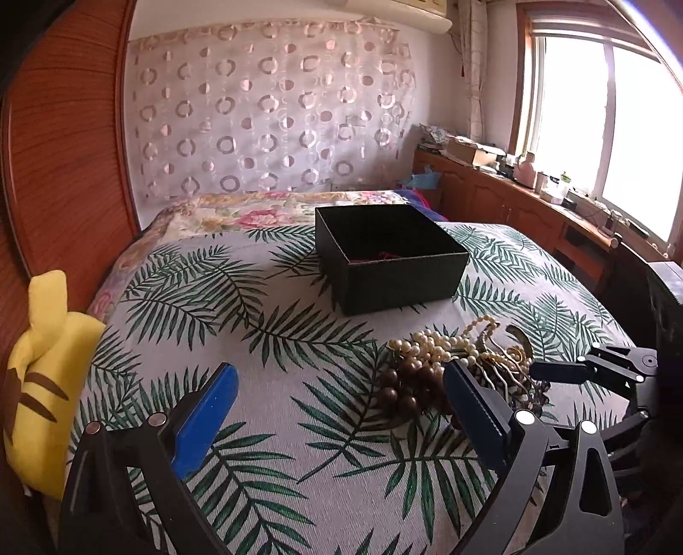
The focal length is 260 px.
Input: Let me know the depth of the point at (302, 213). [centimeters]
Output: 116.9cm.
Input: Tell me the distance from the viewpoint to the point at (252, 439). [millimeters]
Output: 142mm.
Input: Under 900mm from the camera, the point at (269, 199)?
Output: No.
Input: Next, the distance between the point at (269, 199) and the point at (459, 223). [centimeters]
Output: 109.8cm.
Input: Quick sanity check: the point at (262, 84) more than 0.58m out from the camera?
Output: Yes.
